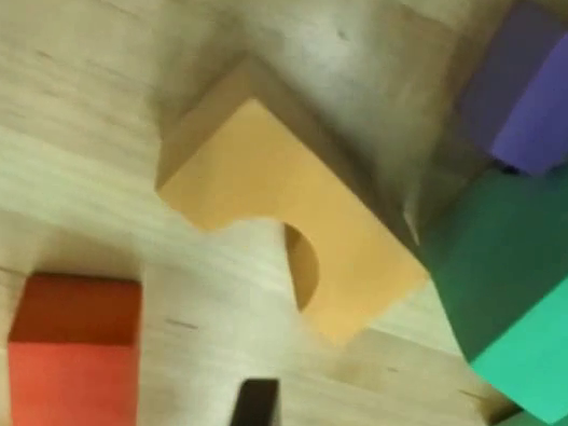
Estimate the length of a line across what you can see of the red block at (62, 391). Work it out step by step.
Actual size ≈ 3.6 cm
Edge pixels: (9, 389), (136, 394)
Apparent size = sqrt((136 - 9)^2 + (394 - 389)^2) = 127 px
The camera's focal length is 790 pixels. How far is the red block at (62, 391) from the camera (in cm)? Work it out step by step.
Depth = focal length * actual size / apparent size = 790 * 3.6 / 127 = 22.4 cm
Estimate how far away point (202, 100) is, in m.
0.224
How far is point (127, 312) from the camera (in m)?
0.246
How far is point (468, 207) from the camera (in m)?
0.249
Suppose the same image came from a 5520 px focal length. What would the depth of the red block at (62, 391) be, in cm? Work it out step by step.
Depth = focal length * actual size / apparent size = 5520 * 3.6 / 127 = 156.5 cm
